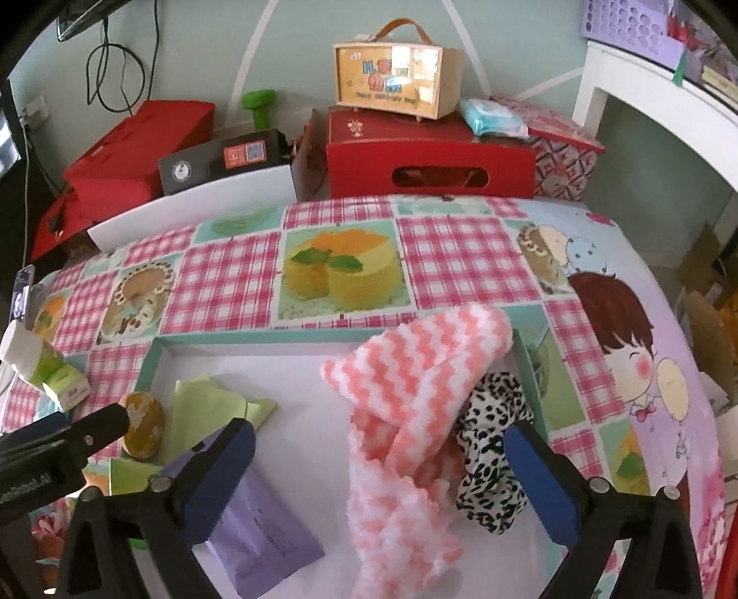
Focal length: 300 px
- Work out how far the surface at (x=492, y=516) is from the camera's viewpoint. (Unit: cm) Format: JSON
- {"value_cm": 11}
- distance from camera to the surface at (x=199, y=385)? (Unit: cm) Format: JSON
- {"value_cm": 19}
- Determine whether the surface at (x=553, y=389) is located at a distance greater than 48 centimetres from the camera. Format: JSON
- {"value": false}
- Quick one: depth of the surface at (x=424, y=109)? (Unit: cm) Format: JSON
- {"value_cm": 41}
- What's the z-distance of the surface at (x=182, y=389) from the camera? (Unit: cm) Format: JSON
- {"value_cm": 18}
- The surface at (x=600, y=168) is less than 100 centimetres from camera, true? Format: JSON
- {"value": true}
